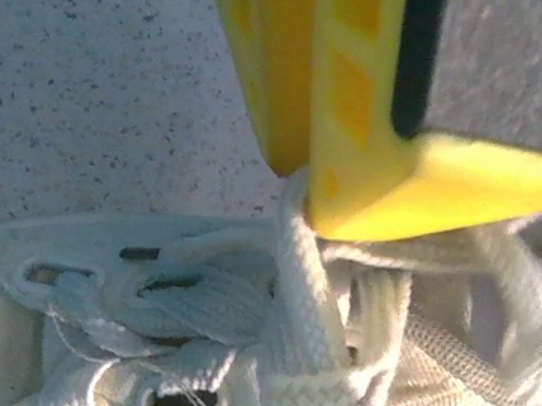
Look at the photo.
Which object has the greater depth, the spot at column 303, row 382 or the spot at column 205, row 292?
[A] the spot at column 303, row 382
[B] the spot at column 205, row 292
[B]
What's the distance from my viewpoint to the spot at column 133, row 12?
[A] 29 mm
[B] 259 mm
[C] 125 mm
[D] 60 mm
[B]
Quick one: depth of the spot at column 26, row 38?
[A] 53 mm
[B] 150 mm
[C] 89 mm
[D] 252 mm
[D]
